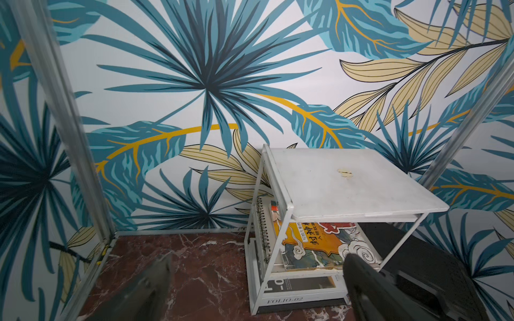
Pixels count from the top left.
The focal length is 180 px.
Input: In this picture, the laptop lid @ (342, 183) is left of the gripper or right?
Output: right
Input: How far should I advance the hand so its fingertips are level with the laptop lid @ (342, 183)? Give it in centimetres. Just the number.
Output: 24.2
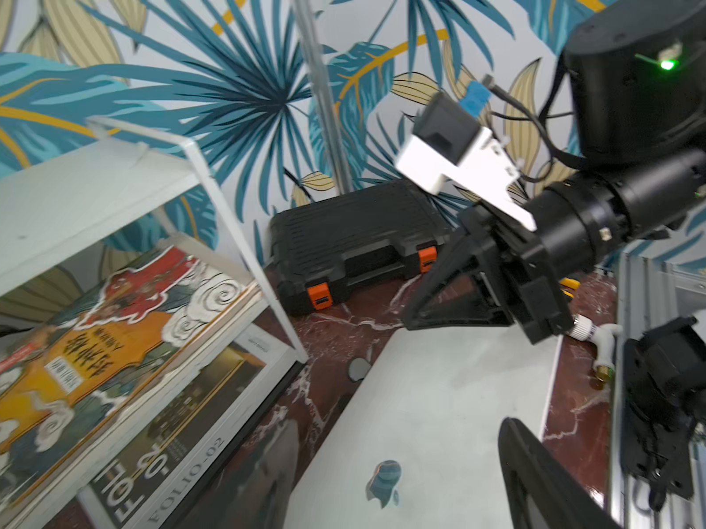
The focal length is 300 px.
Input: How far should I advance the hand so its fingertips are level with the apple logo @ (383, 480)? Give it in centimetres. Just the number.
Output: 7.6
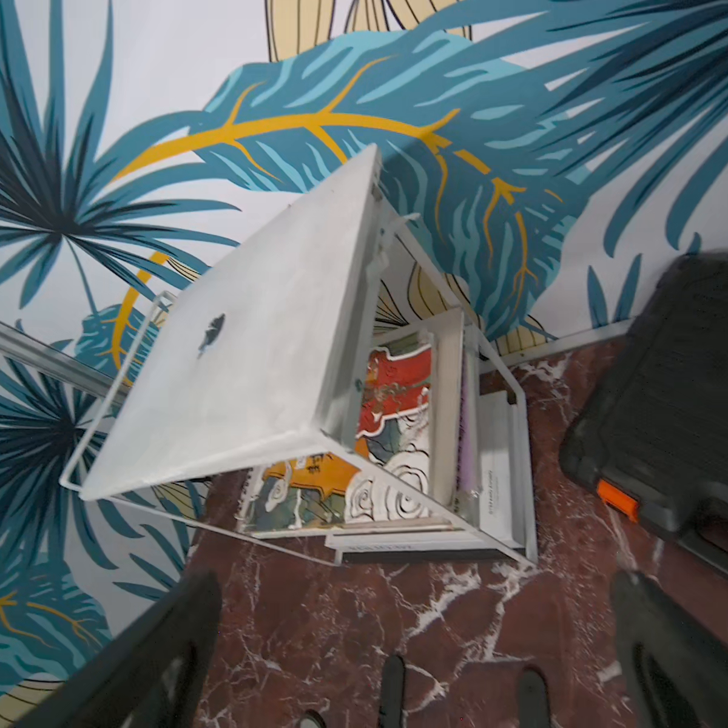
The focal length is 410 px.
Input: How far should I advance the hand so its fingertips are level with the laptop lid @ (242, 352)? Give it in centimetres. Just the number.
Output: 18.0
